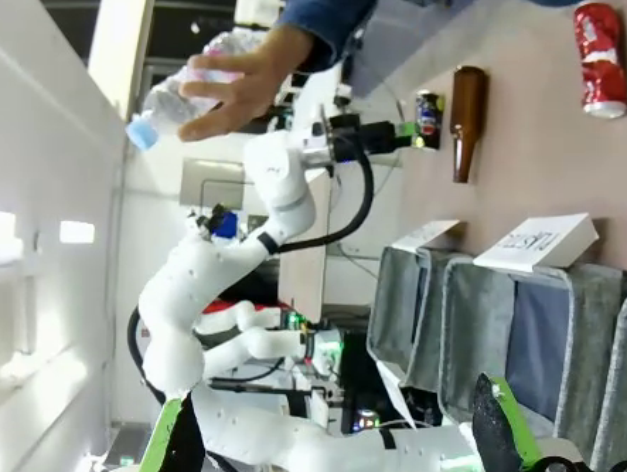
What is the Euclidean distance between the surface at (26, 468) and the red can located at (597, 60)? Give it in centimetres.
352.7 centimetres.
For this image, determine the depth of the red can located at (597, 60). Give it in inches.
18.7 inches.
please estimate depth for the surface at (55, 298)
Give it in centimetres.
351.0 centimetres.
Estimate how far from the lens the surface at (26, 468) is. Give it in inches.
107.4 inches.
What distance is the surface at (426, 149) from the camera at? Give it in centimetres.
105.5 centimetres.
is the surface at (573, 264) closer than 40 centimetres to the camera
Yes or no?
No.
